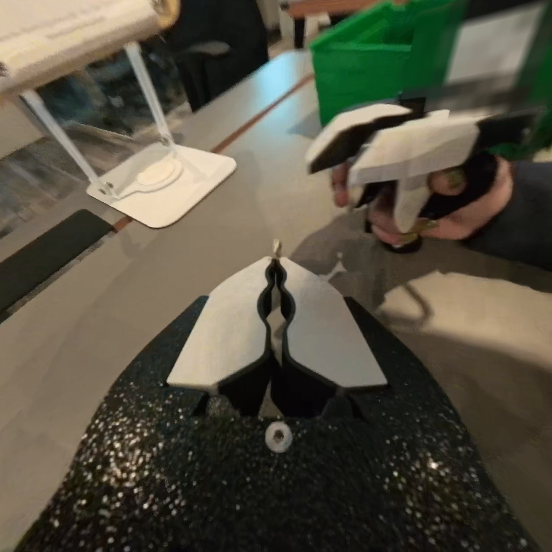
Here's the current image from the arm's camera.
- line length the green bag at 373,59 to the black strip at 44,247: 48.7 cm
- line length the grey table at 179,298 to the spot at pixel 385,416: 22.1 cm
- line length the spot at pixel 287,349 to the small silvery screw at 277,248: 14.0 cm
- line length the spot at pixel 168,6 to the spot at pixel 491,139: 42.3 cm
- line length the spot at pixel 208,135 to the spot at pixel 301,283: 45.4 cm
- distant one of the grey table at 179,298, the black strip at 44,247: the black strip
